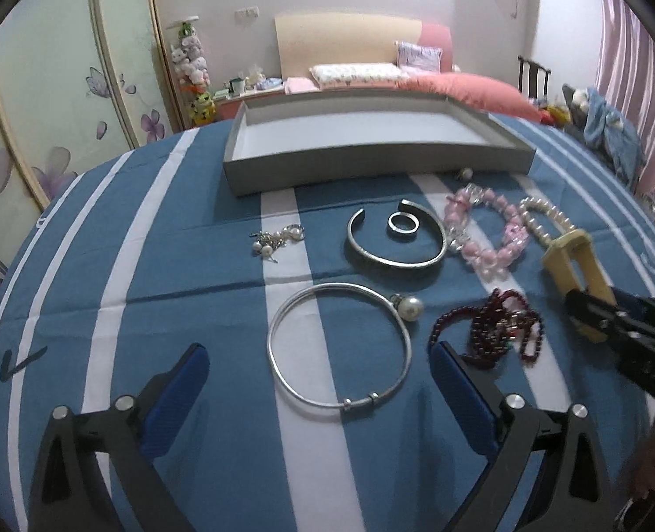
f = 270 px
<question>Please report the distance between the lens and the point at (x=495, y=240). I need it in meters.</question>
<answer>0.174 meters</answer>
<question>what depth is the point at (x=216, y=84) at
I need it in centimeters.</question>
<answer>163.8 centimeters</answer>
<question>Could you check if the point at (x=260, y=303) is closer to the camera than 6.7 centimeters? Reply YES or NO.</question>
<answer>NO</answer>
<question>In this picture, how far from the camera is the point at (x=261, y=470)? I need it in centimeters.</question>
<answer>9.0 centimeters</answer>
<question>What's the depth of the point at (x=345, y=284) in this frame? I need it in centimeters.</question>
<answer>15.1 centimeters</answer>
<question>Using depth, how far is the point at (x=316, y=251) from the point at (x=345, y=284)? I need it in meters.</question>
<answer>0.032 meters</answer>
